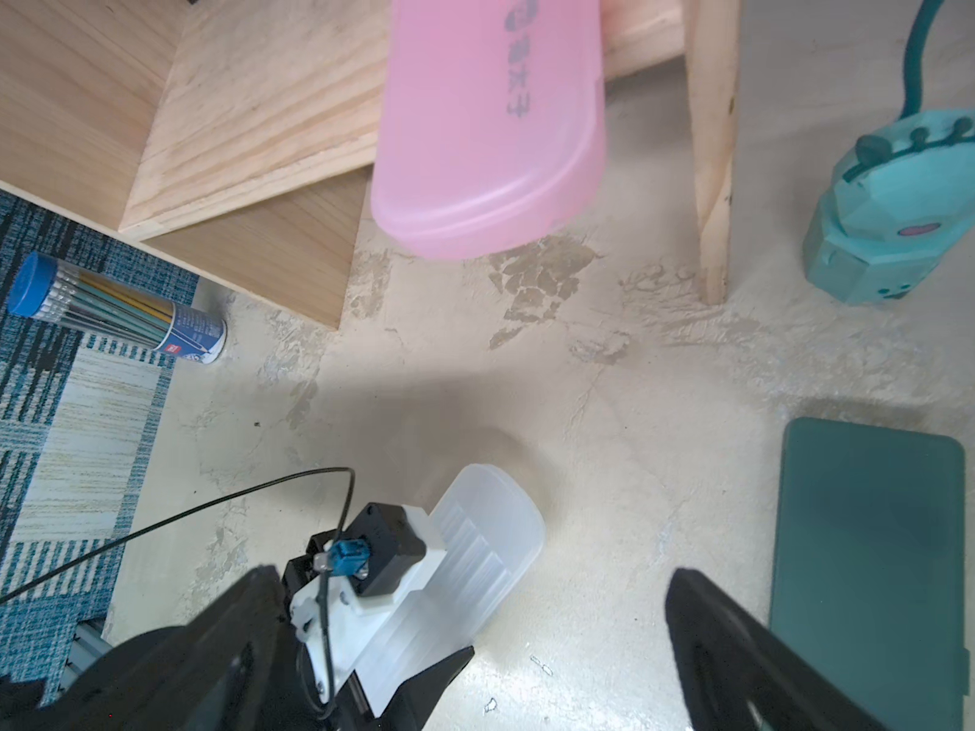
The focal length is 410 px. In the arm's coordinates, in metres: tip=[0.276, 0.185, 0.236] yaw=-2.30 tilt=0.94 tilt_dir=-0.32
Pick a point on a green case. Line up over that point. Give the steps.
Green case: at (869, 556)
Spot straight below the gripper: (632, 558)
Offset right in the picture ~ 0.118 m
Offset up in the picture ~ 0.004 m
Picture right, in the arm's axes = (cos(yaw), sin(yaw)) = (cos(-2.30), sin(-2.30)) = (-0.666, -0.746)
Picture up, in the arm's axes = (-sin(yaw), cos(yaw)) = (0.746, -0.666)
Move = offset right * picture right + offset up * picture up = 0.118 * (-0.666, -0.746) + 0.004 * (0.746, -0.666) = (-0.076, -0.091) m
New position = tip + move = (0.276, 0.185) + (-0.076, -0.091) = (0.200, 0.094) m
Length of the move = sqrt((-0.076)**2 + (-0.091)**2) = 0.119 m
Lined up to begin with (within 0.02 m)? 0.119 >= 0.02, so no
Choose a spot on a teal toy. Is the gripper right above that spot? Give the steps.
Teal toy: at (907, 203)
Spot straight below the gripper: (632, 558)
Offset right in the picture ~ 0.150 m
Offset up in the picture ~ 0.142 m
Picture right, in the arm's axes = (cos(yaw), sin(yaw)) = (cos(-2.30), sin(-2.30)) = (-0.666, -0.746)
Picture up, in the arm's axes = (-sin(yaw), cos(yaw)) = (0.746, -0.666)
Move = offset right * picture right + offset up * picture up = 0.150 * (-0.666, -0.746) + 0.142 * (0.746, -0.666) = (0.006, -0.206) m
New position = tip + move = (0.276, 0.185) + (0.006, -0.206) = (0.282, -0.021) m
Length of the move = sqrt(0.006**2 + (-0.206)**2) = 0.206 m
Lined up (within 0.02 m)? 0.206 >= 0.02, so no
